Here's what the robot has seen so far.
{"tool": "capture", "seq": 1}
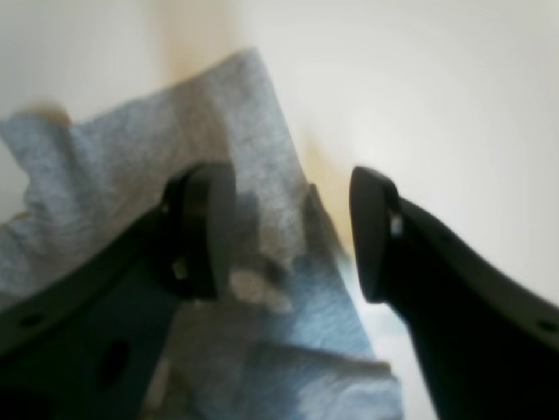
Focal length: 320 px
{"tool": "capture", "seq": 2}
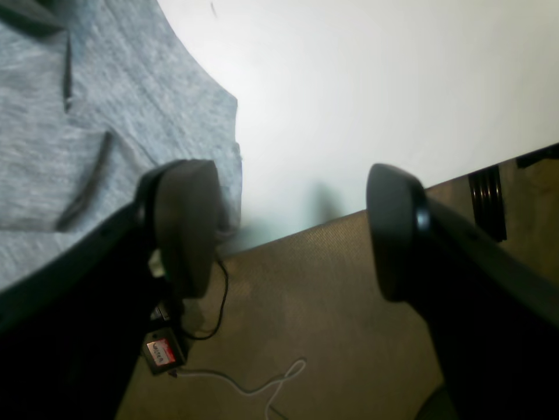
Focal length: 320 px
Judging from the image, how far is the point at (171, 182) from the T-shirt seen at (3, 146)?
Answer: 112mm.
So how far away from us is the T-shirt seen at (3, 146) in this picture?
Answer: 143mm.
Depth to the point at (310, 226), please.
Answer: 179mm.
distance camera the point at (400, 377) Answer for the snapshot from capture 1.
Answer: 170mm.
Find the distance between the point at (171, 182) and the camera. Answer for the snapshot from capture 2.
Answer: 84mm.
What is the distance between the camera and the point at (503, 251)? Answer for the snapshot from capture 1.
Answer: 171mm.
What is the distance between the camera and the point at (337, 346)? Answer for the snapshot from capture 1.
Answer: 170mm.
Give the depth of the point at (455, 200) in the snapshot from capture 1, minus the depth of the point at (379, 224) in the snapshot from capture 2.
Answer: 71mm.
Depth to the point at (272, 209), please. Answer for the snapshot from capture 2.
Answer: 173mm.
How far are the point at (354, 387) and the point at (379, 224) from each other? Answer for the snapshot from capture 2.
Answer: 1396mm.
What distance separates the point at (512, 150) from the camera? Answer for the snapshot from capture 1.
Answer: 172mm.
